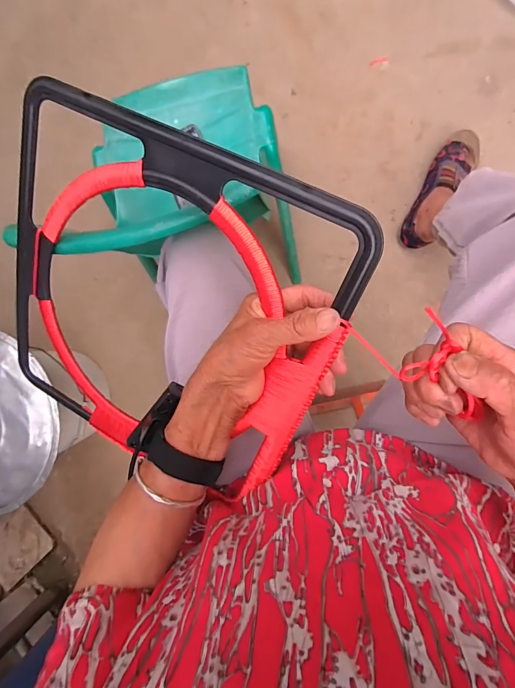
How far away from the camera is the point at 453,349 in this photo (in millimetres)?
223

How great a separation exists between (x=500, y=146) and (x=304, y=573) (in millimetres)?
896

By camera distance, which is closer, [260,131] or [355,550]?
[355,550]

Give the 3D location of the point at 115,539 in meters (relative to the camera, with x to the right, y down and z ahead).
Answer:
(-0.116, 0.159, 0.290)

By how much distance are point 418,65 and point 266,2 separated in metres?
0.368

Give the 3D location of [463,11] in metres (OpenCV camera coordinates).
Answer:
(0.426, -0.688, 0.739)

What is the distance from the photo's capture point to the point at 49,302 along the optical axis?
380 mm

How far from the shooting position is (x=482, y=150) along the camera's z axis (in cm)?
75.4

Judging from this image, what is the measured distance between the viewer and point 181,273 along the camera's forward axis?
378mm

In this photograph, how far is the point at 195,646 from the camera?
0.665ft

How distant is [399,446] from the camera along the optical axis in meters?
0.383

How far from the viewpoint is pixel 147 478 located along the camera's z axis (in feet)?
0.973

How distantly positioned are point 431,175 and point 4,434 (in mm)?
951

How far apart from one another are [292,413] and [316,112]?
0.751m

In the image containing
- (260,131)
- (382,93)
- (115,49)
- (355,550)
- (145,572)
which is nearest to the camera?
(355,550)

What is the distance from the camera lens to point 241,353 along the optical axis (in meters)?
0.268

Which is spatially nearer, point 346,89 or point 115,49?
point 346,89

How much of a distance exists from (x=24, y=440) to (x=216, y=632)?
599mm

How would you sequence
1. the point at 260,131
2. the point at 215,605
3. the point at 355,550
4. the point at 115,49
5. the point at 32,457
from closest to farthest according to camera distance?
the point at 215,605, the point at 355,550, the point at 260,131, the point at 32,457, the point at 115,49

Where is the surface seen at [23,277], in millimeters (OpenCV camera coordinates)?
(-248, -71, 380)

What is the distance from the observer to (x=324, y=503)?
0.981ft

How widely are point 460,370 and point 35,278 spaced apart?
392 mm

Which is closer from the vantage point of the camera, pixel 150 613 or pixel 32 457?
pixel 150 613
